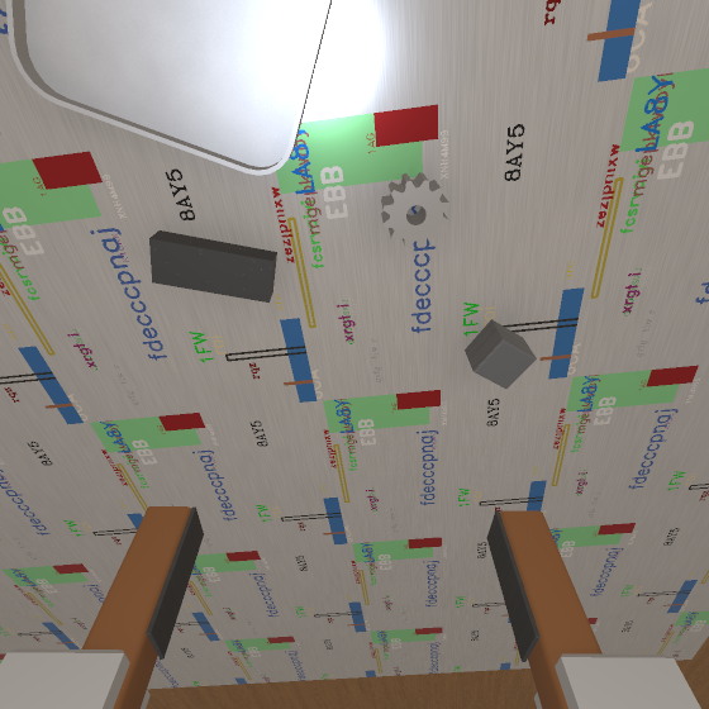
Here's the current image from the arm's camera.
depth at the spot at pixel column 327, row 676 = 628 millimetres
the block seen at column 212, row 266 range from camera = 260 millimetres
the gear seen at column 422, row 218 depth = 245 millimetres
the spot at pixel column 310, row 445 camera depth = 366 millimetres
distance camera to the spot at pixel column 237, row 681 = 636 millimetres
the spot at pixel column 367, row 384 range from camera = 330 millimetres
viewer distance to the spot at pixel column 370, row 231 = 264 millimetres
dist the spot at pixel column 327, row 676 to the gear seen at column 422, row 218 = 677 millimetres
